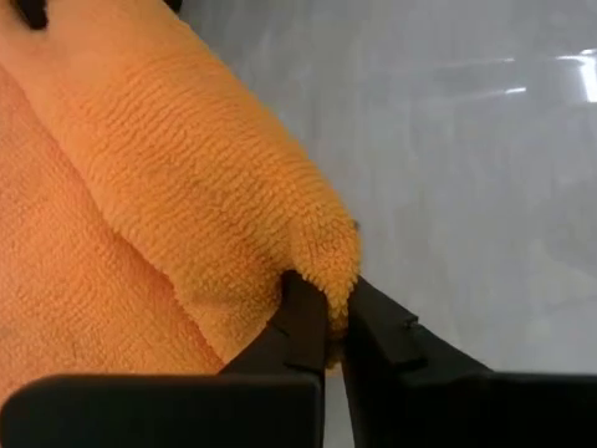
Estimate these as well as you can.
distance camera the surface at column 411, row 188
(Unit: cm)
Roughly 13 cm.
Say which is more distant from the camera: the surface at column 271, row 197 or the surface at column 496, row 245.
The surface at column 496, row 245 sits farther back.
Which lies at a shorter distance from the camera: the surface at column 194, row 136 or the surface at column 448, row 215?
The surface at column 194, row 136 is in front.
I'm wondering how far the surface at column 194, row 136 is from the surface at column 496, row 245. (Unit: cm)
Roughly 10 cm.
The surface at column 484, row 322: less than 30 cm from camera?
yes
How far is the surface at column 1, row 332 from where the picture was taken? (Unit: cm)
I'd say 11 cm.
